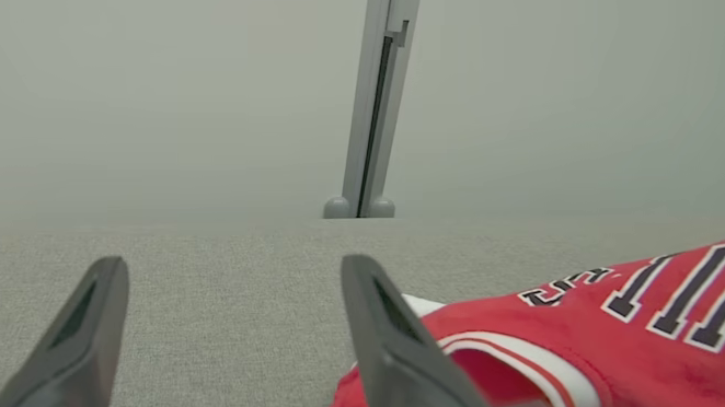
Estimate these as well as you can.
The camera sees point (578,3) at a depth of eighty-two centimetres.
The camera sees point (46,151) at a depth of seventy centimetres.
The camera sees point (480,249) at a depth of forty-eight centimetres.
